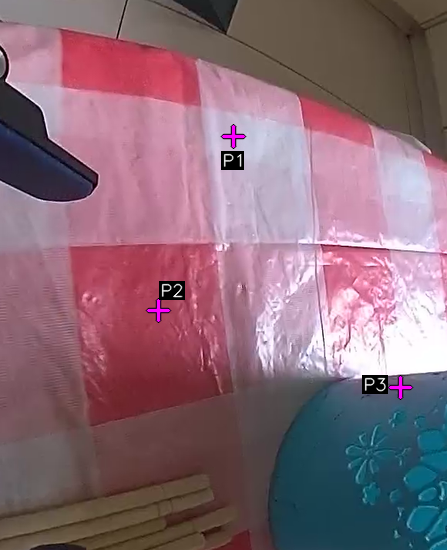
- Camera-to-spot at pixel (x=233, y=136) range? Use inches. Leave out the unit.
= 7.4
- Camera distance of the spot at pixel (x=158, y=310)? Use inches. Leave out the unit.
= 6.2
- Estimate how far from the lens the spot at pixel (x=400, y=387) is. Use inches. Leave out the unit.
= 6.5
